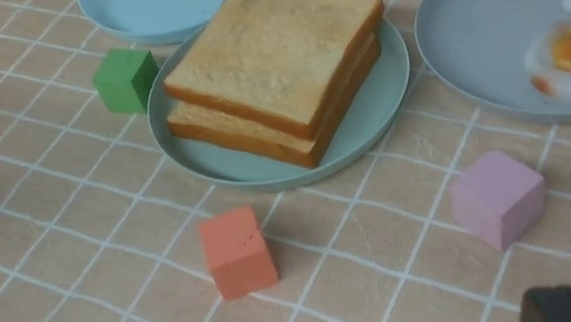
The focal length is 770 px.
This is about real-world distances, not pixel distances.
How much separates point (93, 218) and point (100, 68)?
4.70 inches

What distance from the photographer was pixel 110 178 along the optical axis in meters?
0.534

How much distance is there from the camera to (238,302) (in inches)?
17.50

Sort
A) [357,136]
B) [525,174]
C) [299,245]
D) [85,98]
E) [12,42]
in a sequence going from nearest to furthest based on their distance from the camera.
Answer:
1. [525,174]
2. [299,245]
3. [357,136]
4. [85,98]
5. [12,42]

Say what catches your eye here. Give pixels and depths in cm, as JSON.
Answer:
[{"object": "orange-red cube", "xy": [238, 251], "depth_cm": 42.6}, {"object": "pink cube", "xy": [498, 198], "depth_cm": 41.1}]

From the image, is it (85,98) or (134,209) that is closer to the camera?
(134,209)

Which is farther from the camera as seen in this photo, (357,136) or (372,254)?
(357,136)

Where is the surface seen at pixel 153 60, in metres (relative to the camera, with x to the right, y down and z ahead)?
(-0.098, -0.075, 0.573)

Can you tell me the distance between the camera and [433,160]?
0.480 meters

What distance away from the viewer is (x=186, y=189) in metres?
0.512

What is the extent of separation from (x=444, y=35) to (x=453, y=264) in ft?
0.617

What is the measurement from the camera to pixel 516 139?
1.563ft

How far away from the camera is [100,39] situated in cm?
64.6

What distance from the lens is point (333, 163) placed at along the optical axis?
0.472 m

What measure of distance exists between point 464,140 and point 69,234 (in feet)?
0.865

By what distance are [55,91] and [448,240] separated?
0.342 meters

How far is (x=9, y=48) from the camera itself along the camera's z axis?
0.666m

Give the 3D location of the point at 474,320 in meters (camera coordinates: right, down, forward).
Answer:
(0.099, 0.083, 0.406)
